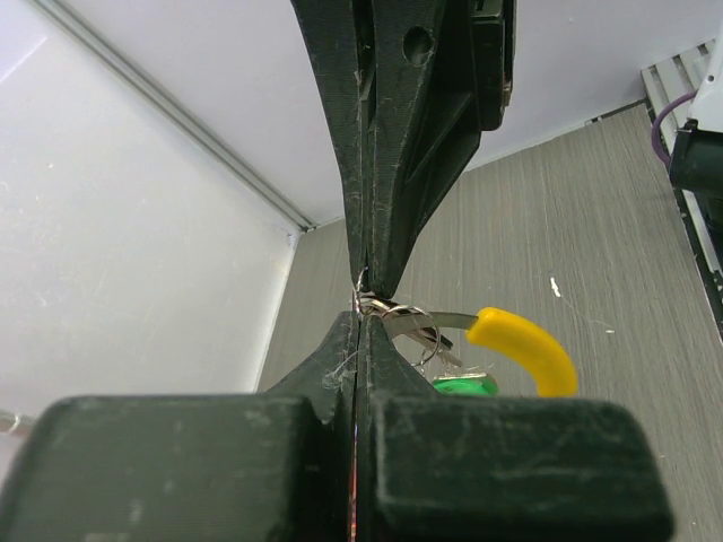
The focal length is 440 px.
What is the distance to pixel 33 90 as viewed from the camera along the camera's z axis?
65.8 centimetres

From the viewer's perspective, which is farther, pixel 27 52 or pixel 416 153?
pixel 27 52

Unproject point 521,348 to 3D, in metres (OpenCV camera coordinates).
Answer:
(0.060, 0.028, 0.166)

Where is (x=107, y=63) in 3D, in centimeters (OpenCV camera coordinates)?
(-44.3, -36.5, 76.2)

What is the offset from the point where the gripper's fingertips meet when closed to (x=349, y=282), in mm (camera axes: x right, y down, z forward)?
(-21, 1, 681)

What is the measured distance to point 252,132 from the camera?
870 millimetres

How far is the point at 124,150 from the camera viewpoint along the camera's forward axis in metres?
0.75

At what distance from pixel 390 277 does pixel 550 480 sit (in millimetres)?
120

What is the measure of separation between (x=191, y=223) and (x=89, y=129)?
0.22 m

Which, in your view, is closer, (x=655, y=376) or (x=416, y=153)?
(x=416, y=153)

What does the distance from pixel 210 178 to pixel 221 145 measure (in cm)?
7.6

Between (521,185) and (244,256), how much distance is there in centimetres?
55.1

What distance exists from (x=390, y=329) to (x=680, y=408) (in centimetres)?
41.6

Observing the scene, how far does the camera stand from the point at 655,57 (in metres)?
0.65

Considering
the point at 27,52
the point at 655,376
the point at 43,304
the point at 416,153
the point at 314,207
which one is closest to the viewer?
the point at 416,153

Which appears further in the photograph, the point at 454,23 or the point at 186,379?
the point at 186,379

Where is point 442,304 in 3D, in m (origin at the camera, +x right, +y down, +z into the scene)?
(0.121, 0.047, 0.668)

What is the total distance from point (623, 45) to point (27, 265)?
90.4cm

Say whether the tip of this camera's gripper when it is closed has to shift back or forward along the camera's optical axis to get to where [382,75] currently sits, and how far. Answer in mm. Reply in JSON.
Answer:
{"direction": "back", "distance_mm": 22}

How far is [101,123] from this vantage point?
2.398 feet

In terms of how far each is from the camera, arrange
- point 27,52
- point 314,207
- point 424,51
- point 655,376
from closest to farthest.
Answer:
point 424,51
point 655,376
point 27,52
point 314,207

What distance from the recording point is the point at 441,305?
66.8 cm

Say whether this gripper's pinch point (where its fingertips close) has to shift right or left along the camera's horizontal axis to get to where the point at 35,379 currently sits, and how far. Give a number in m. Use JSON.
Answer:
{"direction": "left", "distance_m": 0.434}

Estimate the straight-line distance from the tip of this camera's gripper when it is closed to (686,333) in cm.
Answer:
45.6

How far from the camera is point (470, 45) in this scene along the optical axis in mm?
140

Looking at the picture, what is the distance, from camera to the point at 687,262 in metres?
0.49

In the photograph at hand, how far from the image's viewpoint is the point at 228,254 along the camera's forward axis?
2.905 feet
